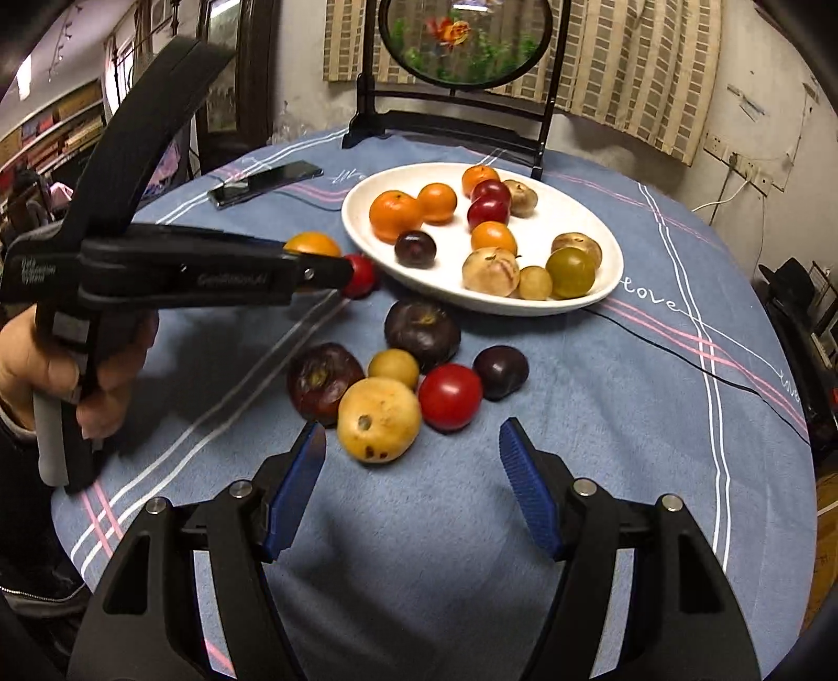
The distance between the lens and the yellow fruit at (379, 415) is five inches.
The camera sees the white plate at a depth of twelve inches.
